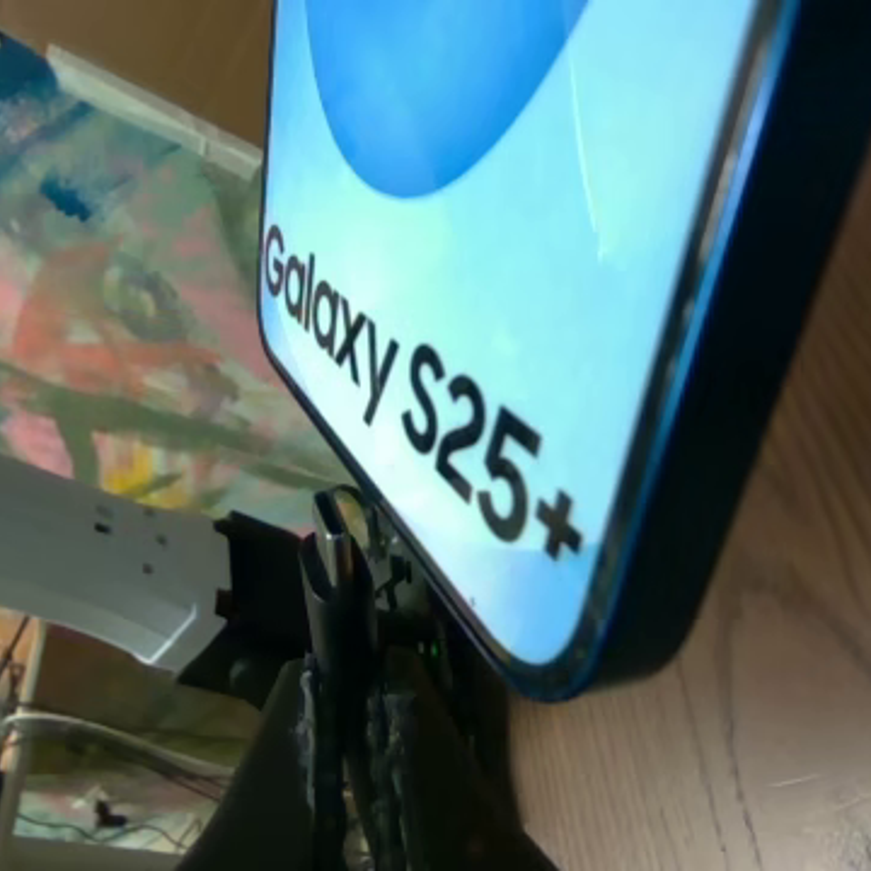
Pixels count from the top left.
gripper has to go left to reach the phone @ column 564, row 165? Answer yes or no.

no

